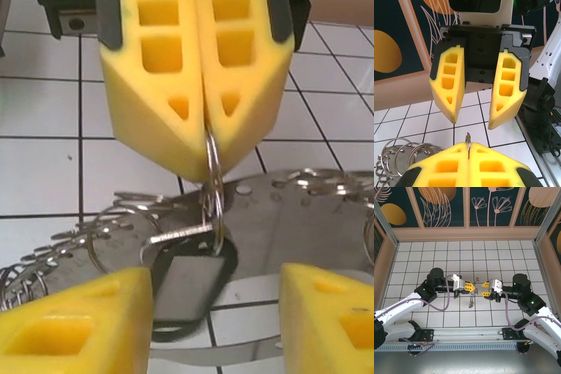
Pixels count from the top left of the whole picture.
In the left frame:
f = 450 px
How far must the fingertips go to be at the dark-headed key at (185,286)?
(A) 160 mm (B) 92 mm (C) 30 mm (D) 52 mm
C

